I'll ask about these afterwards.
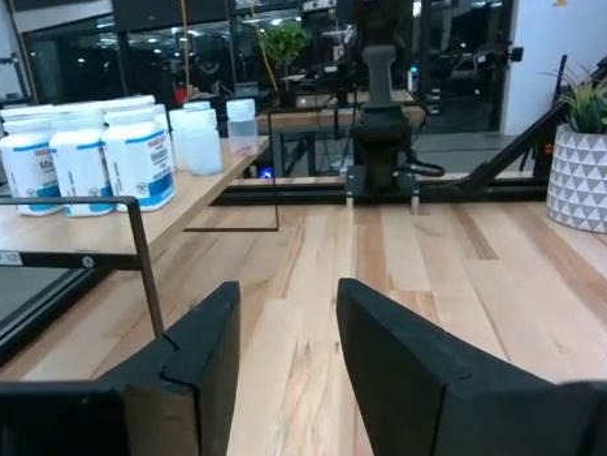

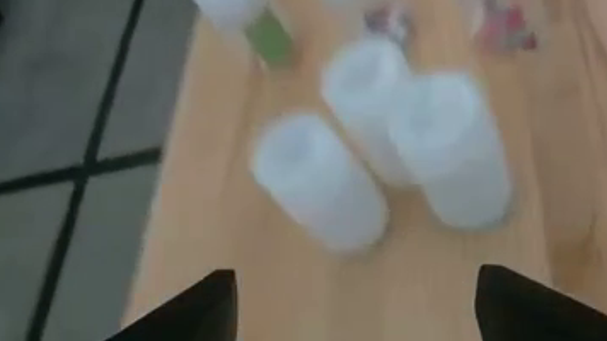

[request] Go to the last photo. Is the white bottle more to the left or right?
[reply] right
